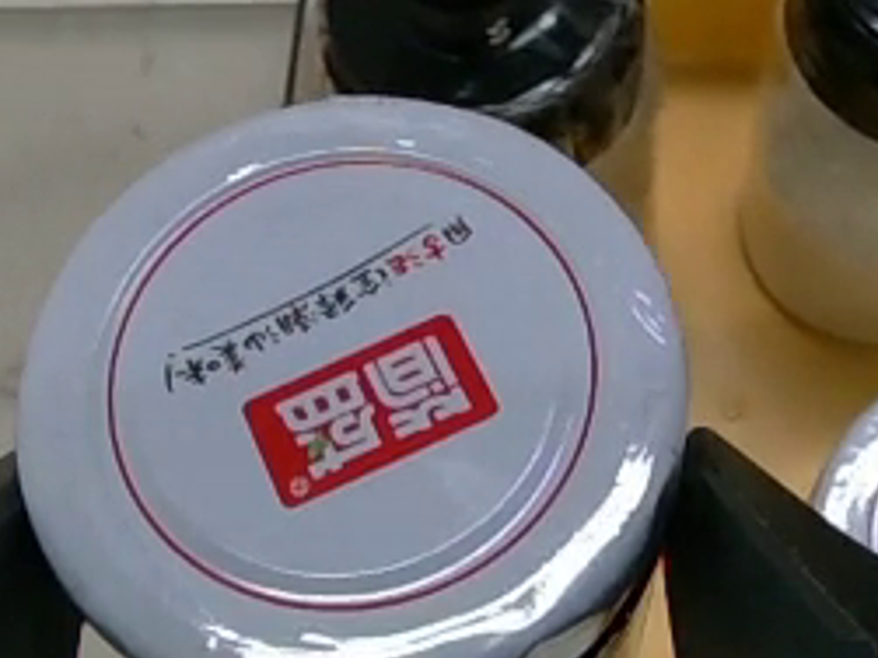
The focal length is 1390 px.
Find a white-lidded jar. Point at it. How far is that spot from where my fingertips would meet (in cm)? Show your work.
Where the fingertips would meet: pixel (378, 462), depth ≈ 14.9 cm
White-lidded jar: pixel (355, 414), depth ≈ 11.9 cm
Forward = object depth - fingertip depth = 11.9 - 14.9 = -3.0 cm
Right of the fingertips ≈ -0.1 cm
Down from the fingertips ≈ -0.8 cm
Straight-line distance = √(forward² + right² + down²) = √((-3.0)² + (-0.1)² + (-0.8)²) = 3.1 cm
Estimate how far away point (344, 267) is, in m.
0.126
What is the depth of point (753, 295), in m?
0.325
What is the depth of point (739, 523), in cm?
11.4
